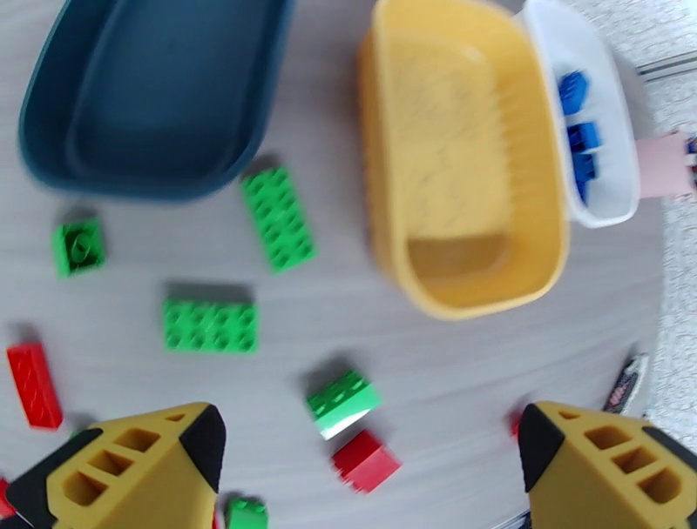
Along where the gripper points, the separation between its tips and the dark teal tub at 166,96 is 7.2 inches.
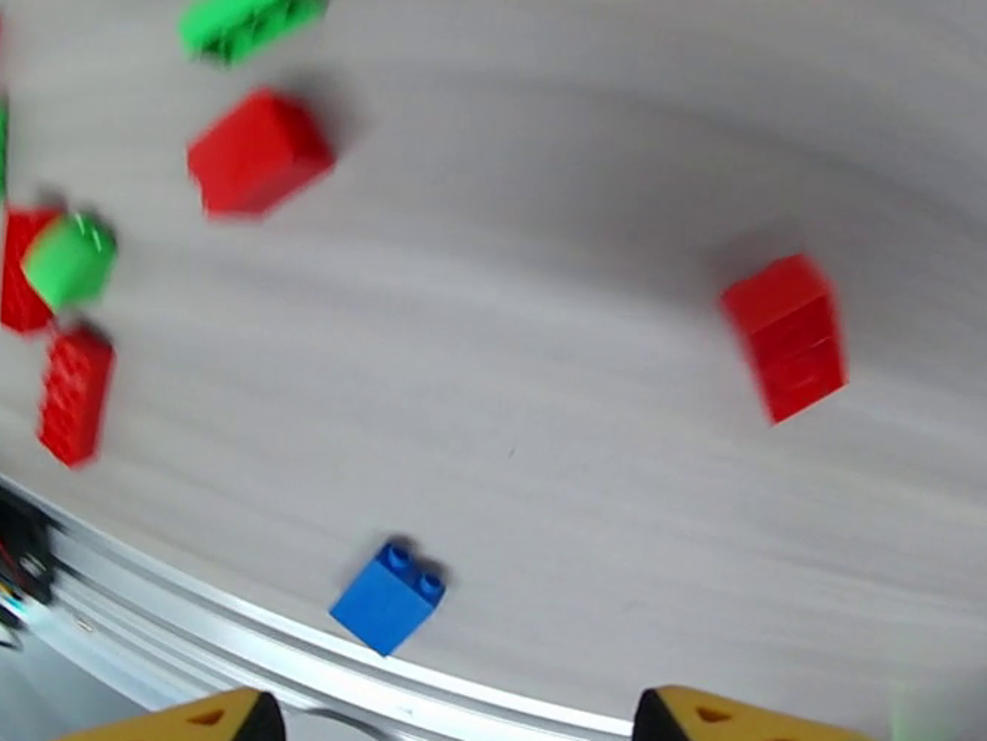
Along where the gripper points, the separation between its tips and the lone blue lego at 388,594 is 4.6 inches.
